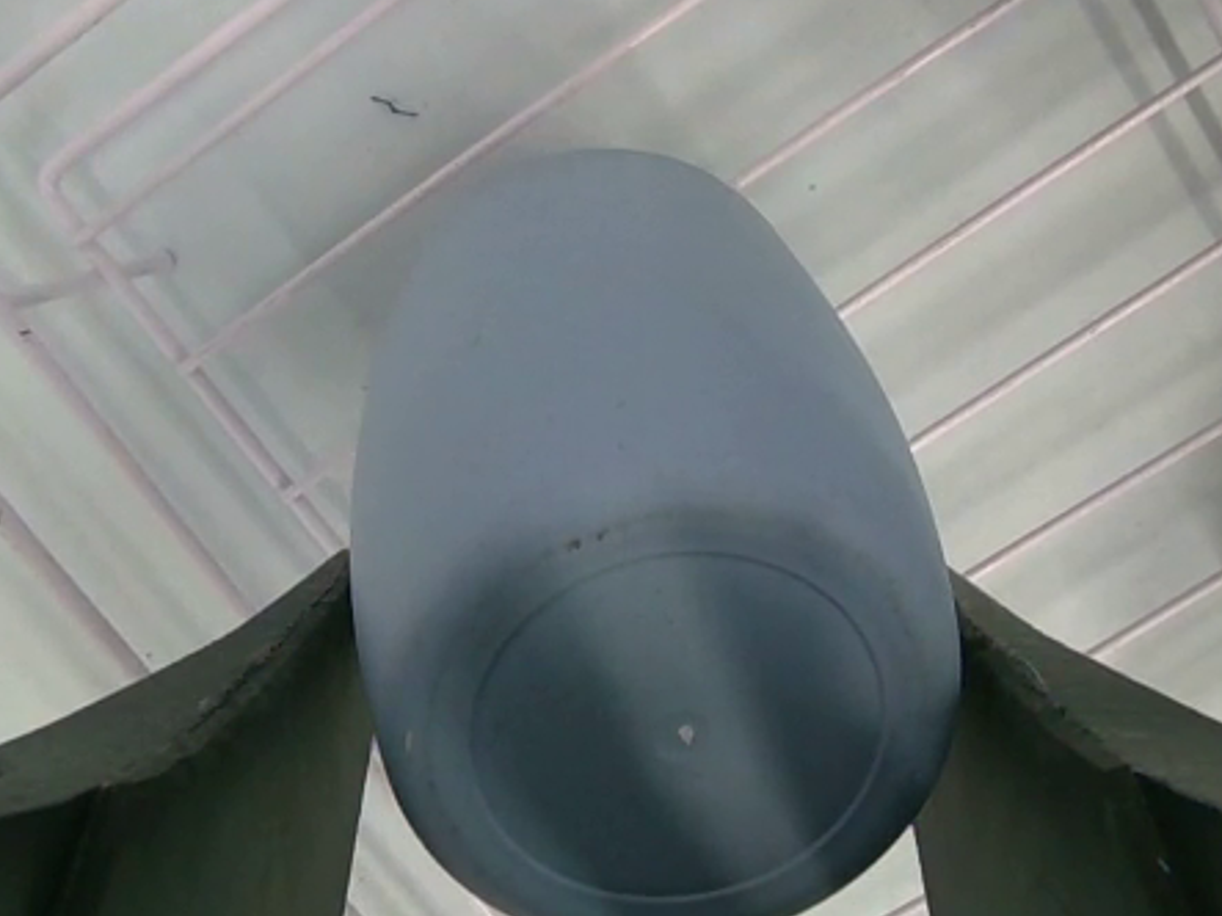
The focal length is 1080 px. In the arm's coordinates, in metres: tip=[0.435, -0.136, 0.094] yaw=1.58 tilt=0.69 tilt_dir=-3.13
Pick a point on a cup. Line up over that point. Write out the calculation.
Cup: at (652, 611)
Spot straight below the gripper: (628, 579)
Gap right in the picture ≈ 0.003 m
Gap up in the picture ≈ 0.013 m, ignoring height (the point only appears below the landing spot because of the viewpoint)
Picture right, in the arm's axes = (cos(yaw), sin(yaw)) = (cos(1.58), sin(1.58)) = (-0.009, 1.000)
Picture up, in the arm's axes = (-sin(yaw), cos(yaw)) = (-1.000, -0.009)
Move = gap right * picture right + gap up * picture up = 0.003 * (-0.009, 1.000) + 0.013 * (-1.000, -0.009) = (-0.013, 0.003) m
Goal = tip + move = (0.435, -0.136) + (-0.013, 0.003) = (0.422, -0.133) m
Length of the move = sqrt((-0.013)^2 + 0.003^2) = 0.013 m
Lined up to begin with (within 0.02 m)? 0.013 < 0.02, so yes
